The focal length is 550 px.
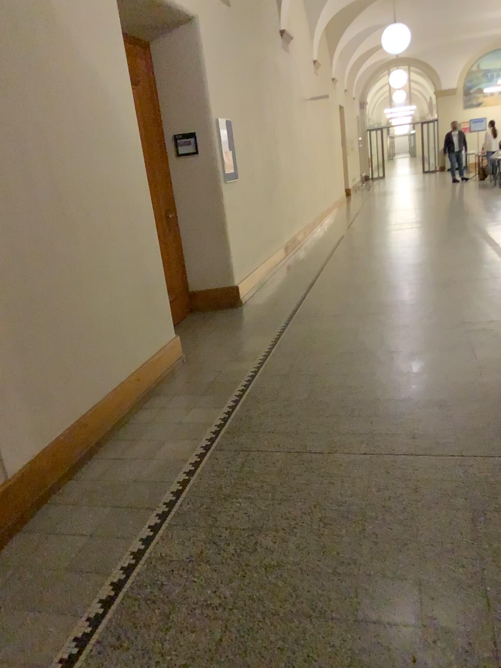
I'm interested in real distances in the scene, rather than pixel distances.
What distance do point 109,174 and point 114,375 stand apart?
121 cm

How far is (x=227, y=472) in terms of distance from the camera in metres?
2.62

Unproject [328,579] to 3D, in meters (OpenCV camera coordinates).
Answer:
(0.27, 0.85, 1.87)

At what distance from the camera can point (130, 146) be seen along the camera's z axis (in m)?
3.58

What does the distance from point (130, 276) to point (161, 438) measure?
111cm

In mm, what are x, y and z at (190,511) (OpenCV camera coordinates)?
(-251, 788, 2357)

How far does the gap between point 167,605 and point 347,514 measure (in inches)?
30.5

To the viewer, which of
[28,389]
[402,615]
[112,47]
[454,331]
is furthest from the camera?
[454,331]

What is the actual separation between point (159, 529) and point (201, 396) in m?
1.32

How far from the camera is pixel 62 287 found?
2.82 meters

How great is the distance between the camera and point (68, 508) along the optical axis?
97.4 inches

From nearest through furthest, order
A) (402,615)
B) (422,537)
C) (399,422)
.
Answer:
(402,615) → (422,537) → (399,422)

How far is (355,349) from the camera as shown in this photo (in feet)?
13.1

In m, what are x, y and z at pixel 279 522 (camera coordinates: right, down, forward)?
(0.12, 0.78, 2.21)

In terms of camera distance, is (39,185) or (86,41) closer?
(39,185)

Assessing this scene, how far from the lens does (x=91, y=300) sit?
3.08 meters

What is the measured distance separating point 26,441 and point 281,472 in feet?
3.84

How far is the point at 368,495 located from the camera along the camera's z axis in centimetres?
230

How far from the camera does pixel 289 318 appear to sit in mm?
4977

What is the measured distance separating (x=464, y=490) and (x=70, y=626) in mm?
1549

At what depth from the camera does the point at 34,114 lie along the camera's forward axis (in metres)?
2.63

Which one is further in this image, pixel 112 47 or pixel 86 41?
pixel 112 47

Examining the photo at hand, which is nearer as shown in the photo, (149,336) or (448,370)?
(448,370)
